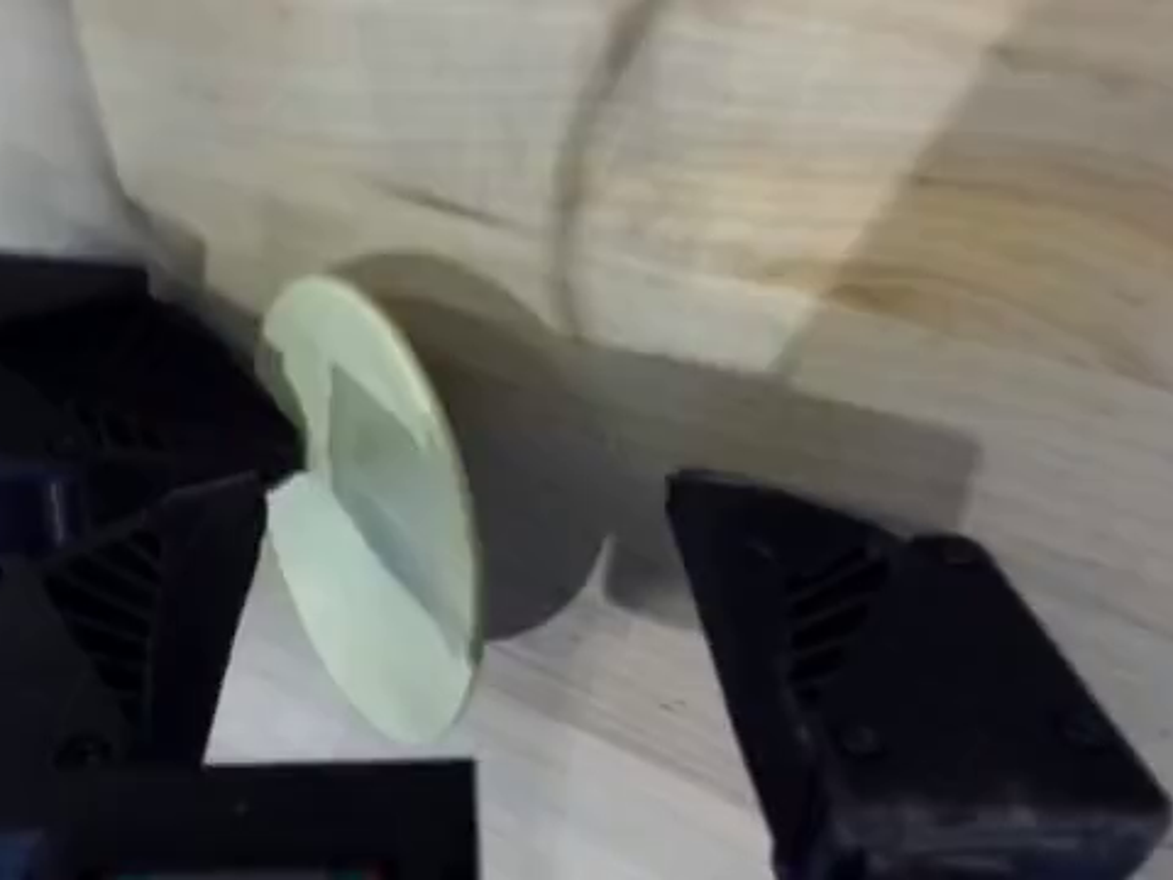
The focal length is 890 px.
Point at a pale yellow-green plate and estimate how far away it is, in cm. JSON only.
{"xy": [370, 514], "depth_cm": 22.3}
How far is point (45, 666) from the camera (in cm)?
12.3
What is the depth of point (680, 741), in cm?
23.7
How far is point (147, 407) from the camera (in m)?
0.23
